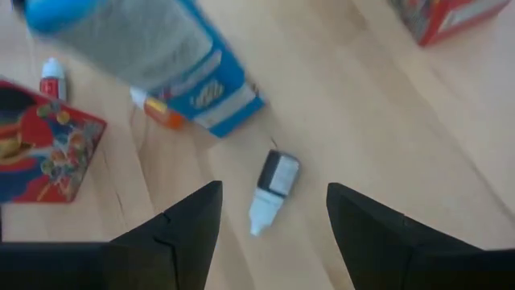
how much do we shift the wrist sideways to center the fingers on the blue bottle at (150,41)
left 4.6 centimeters
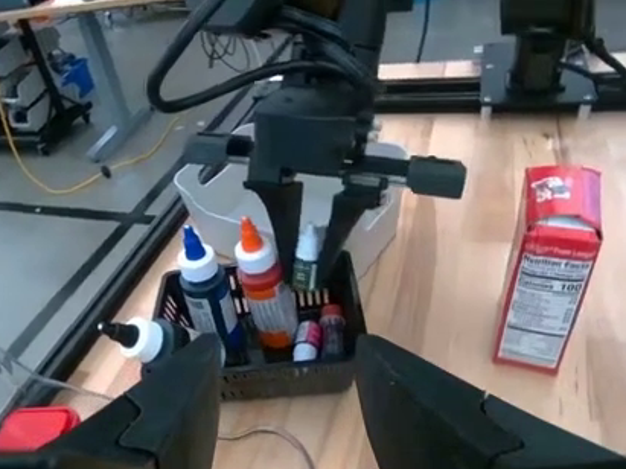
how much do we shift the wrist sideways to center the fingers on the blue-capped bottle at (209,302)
left 3.8 centimeters
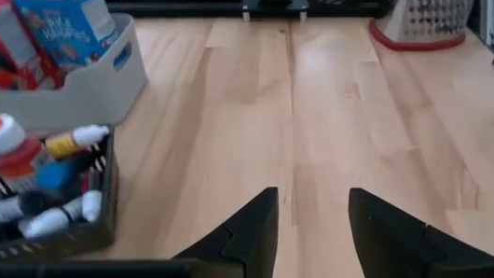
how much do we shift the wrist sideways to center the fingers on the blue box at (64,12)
left 24.1 centimeters
